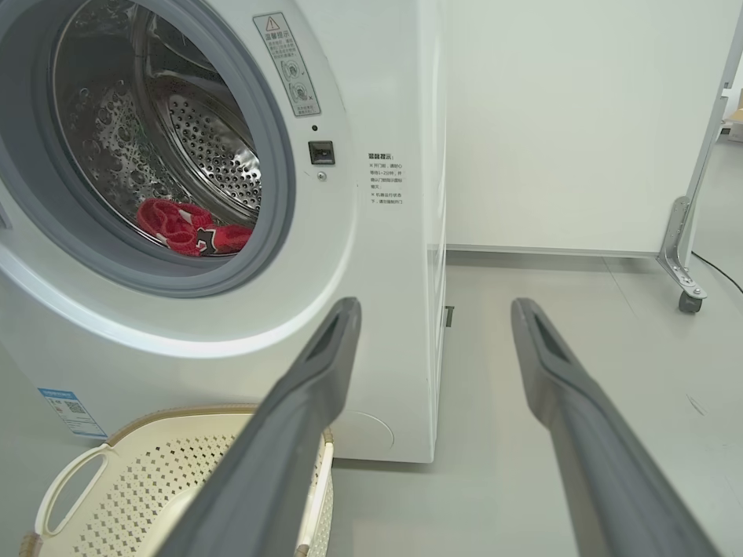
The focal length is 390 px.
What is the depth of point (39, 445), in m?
0.574
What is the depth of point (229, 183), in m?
0.692
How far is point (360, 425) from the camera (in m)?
0.478
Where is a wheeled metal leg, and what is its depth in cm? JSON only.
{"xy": [694, 295], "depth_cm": 81.7}
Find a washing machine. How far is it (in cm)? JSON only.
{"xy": [181, 140], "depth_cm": 65.2}
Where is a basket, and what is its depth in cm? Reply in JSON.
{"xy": [160, 456], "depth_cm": 47.2}
